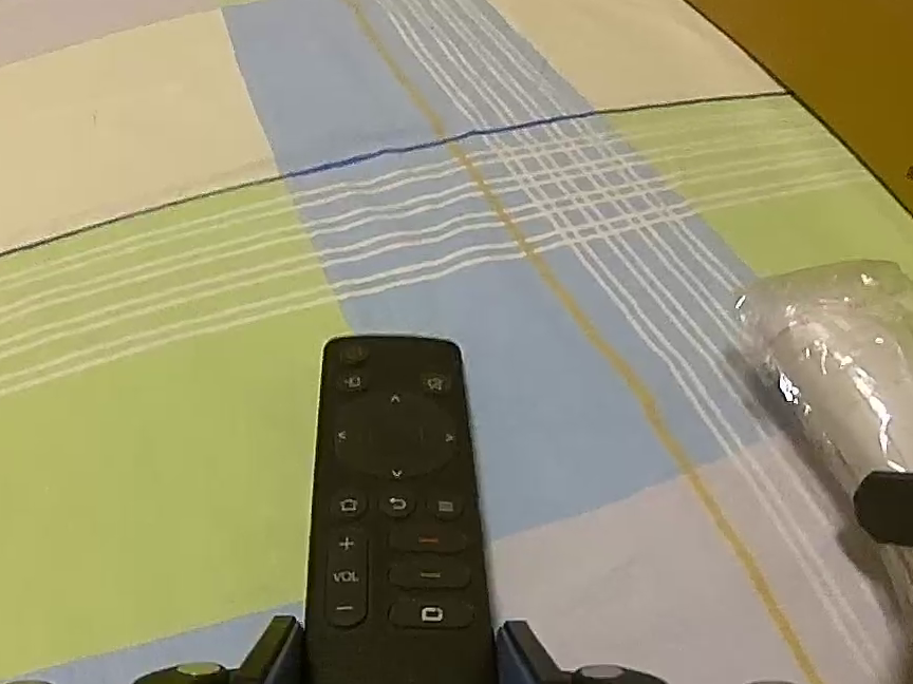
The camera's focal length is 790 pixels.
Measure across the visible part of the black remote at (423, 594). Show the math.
Physical span ≈ 3.8 cm
Edge pixels: (306, 594), (488, 594)
Span in pixels = 488 − 306 = 182 px
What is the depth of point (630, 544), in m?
0.200
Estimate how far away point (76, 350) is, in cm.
23.9
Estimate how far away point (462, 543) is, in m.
0.169
